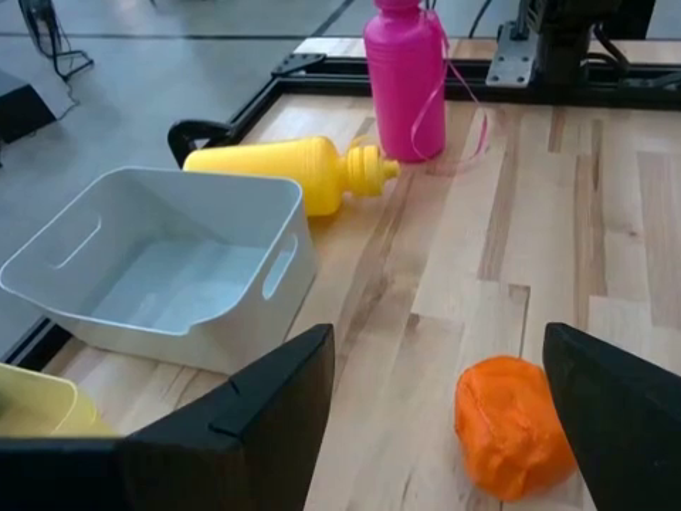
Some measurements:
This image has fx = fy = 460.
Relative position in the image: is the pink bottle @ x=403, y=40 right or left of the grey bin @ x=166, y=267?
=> right
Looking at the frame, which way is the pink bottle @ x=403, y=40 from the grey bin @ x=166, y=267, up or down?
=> up
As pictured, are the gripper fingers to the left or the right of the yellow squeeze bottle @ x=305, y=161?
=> right
